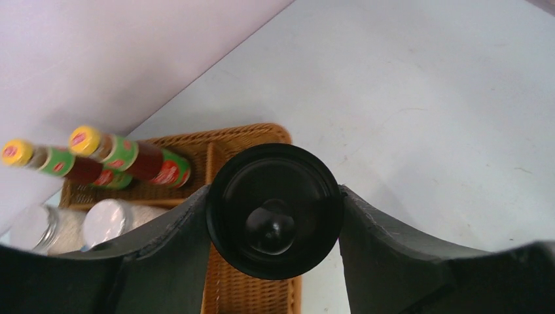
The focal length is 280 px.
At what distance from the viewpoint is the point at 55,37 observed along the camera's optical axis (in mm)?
369

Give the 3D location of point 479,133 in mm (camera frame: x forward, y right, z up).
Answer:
(389, 280, 35)

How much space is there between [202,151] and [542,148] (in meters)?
0.483

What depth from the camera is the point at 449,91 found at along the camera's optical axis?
0.416m

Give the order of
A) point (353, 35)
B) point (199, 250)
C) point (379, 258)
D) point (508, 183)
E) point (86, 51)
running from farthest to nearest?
point (353, 35) → point (86, 51) → point (508, 183) → point (199, 250) → point (379, 258)

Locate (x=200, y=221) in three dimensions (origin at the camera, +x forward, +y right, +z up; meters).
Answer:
(0.113, -0.032, -0.026)

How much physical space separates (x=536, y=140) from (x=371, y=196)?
0.738 feet

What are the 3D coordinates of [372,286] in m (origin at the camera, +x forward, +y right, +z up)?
(0.089, 0.030, -0.041)

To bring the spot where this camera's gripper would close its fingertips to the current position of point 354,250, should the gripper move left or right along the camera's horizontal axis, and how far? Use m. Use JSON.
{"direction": "right", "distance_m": 0.031}

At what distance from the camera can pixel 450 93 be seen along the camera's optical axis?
1.361ft

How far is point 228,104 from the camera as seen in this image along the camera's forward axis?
20.07 inches

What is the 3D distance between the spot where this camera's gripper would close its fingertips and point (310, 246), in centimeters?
3.6

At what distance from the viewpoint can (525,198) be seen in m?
0.353

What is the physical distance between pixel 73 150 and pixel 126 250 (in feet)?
1.009

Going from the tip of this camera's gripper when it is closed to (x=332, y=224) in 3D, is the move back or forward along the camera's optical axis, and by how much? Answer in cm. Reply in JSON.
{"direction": "back", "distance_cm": 2.4}

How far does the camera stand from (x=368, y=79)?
0.455 m

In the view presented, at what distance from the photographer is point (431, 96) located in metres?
0.421

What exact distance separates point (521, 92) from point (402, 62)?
0.540 ft

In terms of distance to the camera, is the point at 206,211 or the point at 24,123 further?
the point at 24,123

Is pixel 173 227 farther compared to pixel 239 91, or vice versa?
pixel 239 91

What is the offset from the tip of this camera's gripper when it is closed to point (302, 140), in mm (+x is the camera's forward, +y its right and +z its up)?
(304, 39, 46)

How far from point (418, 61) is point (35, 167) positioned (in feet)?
1.843

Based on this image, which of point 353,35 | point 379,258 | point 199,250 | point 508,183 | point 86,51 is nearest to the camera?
point 379,258

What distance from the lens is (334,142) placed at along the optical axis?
0.438 metres

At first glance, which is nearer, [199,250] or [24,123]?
[199,250]

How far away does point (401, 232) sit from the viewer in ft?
0.276

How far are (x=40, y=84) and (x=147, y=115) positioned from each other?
0.581 ft
